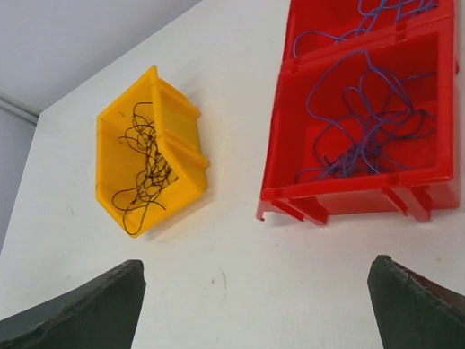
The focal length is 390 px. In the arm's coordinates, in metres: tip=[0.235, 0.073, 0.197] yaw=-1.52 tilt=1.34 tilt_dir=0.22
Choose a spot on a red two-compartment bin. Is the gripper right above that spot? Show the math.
Red two-compartment bin: pixel (406, 45)
Spot straight below the gripper: (407, 322)
Error right in the image ≈ 0.050 m
Error up in the image ≈ 0.181 m
Image right, in the arm's axes = (cos(yaw), sin(yaw)) = (cos(-1.52), sin(-1.52)) = (0.051, -0.999)
Image up, in the arm's axes = (-sin(yaw), cos(yaw)) = (0.999, 0.051)
Move = error right × image right + error up × image up = 0.050 × (0.051, -0.999) + 0.181 × (0.999, 0.051) = (0.183, -0.041) m
Goal = tip + move = (0.235, 0.073) + (0.183, -0.041) = (0.418, 0.032) m
Length of the move = √(0.183² + (-0.041)²) = 0.188 m
Lined up (within 0.02 m)? 0.188 ≥ 0.02, so no
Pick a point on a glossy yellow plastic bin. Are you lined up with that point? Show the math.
Glossy yellow plastic bin: pixel (168, 108)
Spot straight below the gripper: (407, 322)
Error right in the image ≈ -0.237 m
Error up in the image ≈ 0.279 m
Image right, in the arm's axes = (cos(yaw), sin(yaw)) = (cos(-1.52), sin(-1.52)) = (0.051, -0.999)
Image up, in the arm's axes = (-sin(yaw), cos(yaw)) = (0.999, 0.051)
Move = error right × image right + error up × image up = -0.237 × (0.051, -0.999) + 0.279 × (0.999, 0.051) = (0.267, 0.251) m
Goal = tip + move = (0.235, 0.073) + (0.267, 0.251) = (0.502, 0.324) m
Length of the move = √(0.267² + 0.251²) = 0.366 m
Lined up (within 0.02 m)? 0.366 ≥ 0.02, so no
